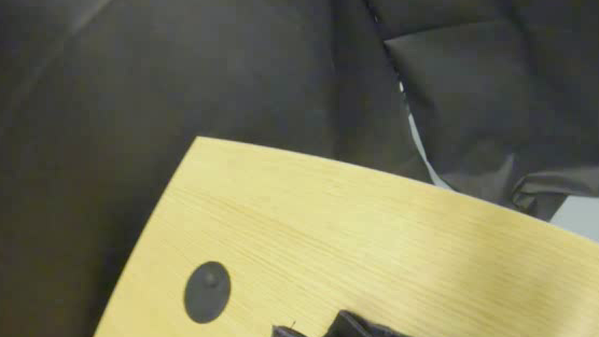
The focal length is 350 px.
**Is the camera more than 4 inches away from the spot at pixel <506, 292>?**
yes

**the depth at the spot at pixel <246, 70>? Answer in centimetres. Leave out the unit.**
41.9

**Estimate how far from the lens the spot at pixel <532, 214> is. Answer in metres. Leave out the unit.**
0.761

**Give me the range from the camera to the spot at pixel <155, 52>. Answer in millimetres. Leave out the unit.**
347

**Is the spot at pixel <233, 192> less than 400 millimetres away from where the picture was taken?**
yes

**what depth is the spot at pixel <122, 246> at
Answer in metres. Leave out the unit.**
0.357

